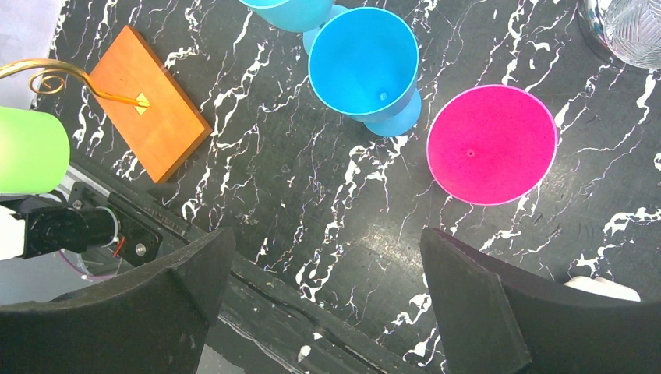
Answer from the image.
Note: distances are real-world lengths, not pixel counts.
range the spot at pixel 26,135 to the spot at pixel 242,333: 35 centimetres.
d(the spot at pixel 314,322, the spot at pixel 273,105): 30 centimetres.
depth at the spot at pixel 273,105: 46 centimetres.
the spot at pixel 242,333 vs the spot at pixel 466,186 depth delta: 25 centimetres.
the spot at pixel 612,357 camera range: 5 centimetres.
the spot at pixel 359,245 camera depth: 43 centimetres.
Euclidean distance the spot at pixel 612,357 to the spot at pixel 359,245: 38 centimetres.
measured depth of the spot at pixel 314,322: 46 centimetres.
